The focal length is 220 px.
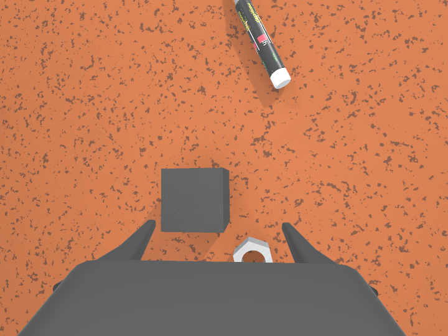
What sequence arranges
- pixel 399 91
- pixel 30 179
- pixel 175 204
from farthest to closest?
pixel 30 179 > pixel 399 91 > pixel 175 204

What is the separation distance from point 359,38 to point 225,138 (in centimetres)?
15.5

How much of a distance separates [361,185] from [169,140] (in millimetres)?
186

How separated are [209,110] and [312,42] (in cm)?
11.7

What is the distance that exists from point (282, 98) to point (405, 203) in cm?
14.3

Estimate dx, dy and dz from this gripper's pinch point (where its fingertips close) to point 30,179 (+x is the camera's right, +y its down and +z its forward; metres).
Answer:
(-0.208, -0.020, 0.110)

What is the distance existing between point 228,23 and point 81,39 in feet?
0.536

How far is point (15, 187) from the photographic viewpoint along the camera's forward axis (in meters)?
0.237

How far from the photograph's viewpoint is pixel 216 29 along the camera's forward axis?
220 mm

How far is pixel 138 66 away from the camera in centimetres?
22.8

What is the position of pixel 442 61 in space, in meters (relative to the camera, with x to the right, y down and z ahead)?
(0.195, -0.095, 0.192)

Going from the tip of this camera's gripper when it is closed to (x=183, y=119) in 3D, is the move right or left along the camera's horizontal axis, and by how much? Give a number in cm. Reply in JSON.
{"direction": "left", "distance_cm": 3.8}

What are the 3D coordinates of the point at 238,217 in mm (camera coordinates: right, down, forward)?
(13, 47, 206)

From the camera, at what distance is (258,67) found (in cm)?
21.2

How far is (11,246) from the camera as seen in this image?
0.767 ft

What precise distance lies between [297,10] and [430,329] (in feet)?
1.013

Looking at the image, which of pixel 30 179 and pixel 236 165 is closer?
pixel 236 165

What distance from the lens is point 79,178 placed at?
229 mm

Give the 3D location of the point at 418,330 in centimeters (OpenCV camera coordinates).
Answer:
(16.4, 13.7, 18.2)

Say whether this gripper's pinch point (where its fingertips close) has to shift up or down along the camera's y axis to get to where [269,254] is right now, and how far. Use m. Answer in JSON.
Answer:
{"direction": "down", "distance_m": 0.041}

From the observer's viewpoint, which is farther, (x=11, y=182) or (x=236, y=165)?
(x=11, y=182)

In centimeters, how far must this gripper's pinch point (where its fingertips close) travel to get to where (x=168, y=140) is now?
12.4

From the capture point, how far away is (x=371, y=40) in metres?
0.201

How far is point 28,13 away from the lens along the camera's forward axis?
0.818ft

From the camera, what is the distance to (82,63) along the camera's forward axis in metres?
0.237

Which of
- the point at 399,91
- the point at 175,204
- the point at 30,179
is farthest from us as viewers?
the point at 30,179
